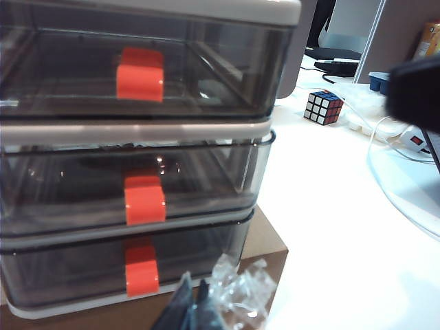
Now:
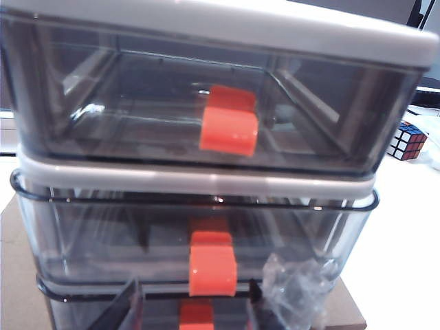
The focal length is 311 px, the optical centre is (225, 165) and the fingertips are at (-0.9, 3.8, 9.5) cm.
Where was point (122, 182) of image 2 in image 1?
[53, 137]
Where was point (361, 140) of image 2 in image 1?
[258, 89]
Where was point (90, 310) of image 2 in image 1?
[41, 260]
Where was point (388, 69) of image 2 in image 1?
[269, 28]
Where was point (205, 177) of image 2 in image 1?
[129, 127]
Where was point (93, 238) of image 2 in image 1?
[35, 201]
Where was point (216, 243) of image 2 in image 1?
[147, 185]
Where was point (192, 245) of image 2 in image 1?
[126, 188]
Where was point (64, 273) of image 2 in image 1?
[9, 229]
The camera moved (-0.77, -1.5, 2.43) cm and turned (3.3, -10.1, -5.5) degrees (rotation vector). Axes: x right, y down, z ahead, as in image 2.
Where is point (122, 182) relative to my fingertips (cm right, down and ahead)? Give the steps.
Match in image 1: (53, 137)
Lens distortion: small
With the camera's turn undone = (53, 137) rotated by (-3.3, 10.1, 5.5) degrees = (122, 144)
Shift in y = 144 - 182 = -38 px
Pixels from centre = 144 - 165 = -21 px
Depth = (focal length × move down - pixels from centre × move ahead) / shift = (311 × (-1.5) - (-21) × 2.43) / (-38) = (-466.5 - (-51.03)) / (-38) = -415.47 / (-38) = 10.9 cm
Right of the camera = (x - centre x) × depth / focal length = (122 - 225) × 10.9 / 311 = -3.6 cm
Down from the camera = (y - centre y) × depth / focal length = (182 - 165) × 10.9 / 311 = 0.6 cm
From the fingertips = (right, down, depth) - fingertips = (-3.6, 0.6, 10.9) - (-0.9, 3.8, 9.5) = (-2.7, -3.2, 1.4) cm
Between the fingers? no
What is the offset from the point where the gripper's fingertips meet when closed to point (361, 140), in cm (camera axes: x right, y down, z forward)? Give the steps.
Match in image 1: (258, 89)
Lens distortion: small
With the camera's turn undone = (258, 89) rotated by (-3.3, 10.1, 5.5) degrees = (321, 112)
Shift in x = 321 - 361 = -40 px
Pixels from centre = 321 - 225 = 96 px
Depth = (focal length × move right - pixels from centre × move ahead) / shift = (311 × (-0.77) - 96 × 2.43) / (-40) = (-239.47 - 233.28) / (-40) = -472.75 / (-40) = 11.8 cm
Right of the camera = (x - centre x) × depth / focal length = (361 - 225) × 11.8 / 311 = 5.2 cm
Down from the camera = (y - centre y) × depth / focal length = (140 - 165) × 11.8 / 311 = -0.9 cm
From the fingertips = (right, down, depth) - fingertips = (5.2, -0.9, 11.8) - (-0.9, 3.8, 9.5) = (6.1, -4.7, 2.3) cm
Between the fingers? no
